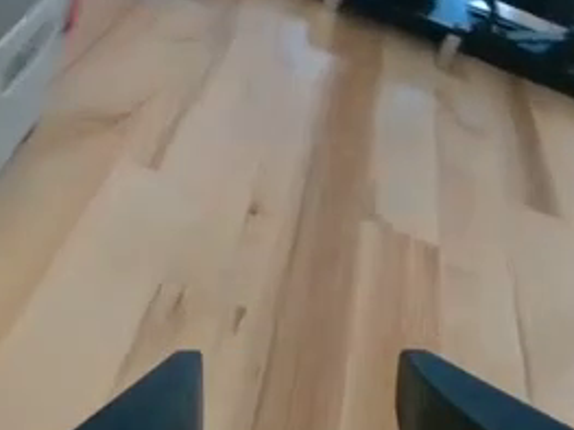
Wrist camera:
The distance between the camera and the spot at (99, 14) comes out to 466 mm.
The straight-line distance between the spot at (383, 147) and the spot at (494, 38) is 229 mm.
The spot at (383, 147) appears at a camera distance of 460 mm.
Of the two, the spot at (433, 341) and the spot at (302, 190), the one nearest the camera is the spot at (433, 341).
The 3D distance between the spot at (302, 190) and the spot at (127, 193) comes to 99 mm.
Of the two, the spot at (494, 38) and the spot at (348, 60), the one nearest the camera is the spot at (348, 60).
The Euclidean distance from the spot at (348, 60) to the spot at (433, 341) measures 274 mm.
